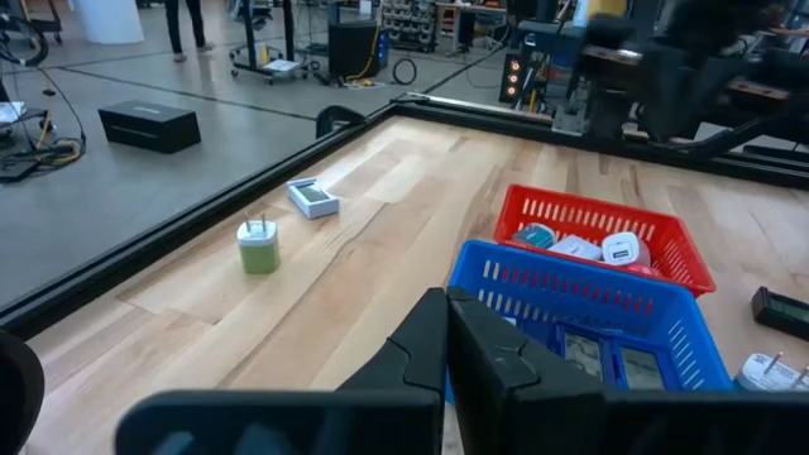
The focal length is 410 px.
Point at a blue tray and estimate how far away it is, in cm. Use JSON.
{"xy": [540, 288], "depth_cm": 29.5}
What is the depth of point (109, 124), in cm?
262.6
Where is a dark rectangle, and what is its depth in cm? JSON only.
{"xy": [144, 125], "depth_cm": 252.3}
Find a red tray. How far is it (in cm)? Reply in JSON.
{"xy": [585, 216], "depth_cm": 38.0}
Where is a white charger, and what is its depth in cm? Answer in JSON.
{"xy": [625, 248], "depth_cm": 34.1}
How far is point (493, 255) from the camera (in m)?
0.29
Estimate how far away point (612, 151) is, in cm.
66.0
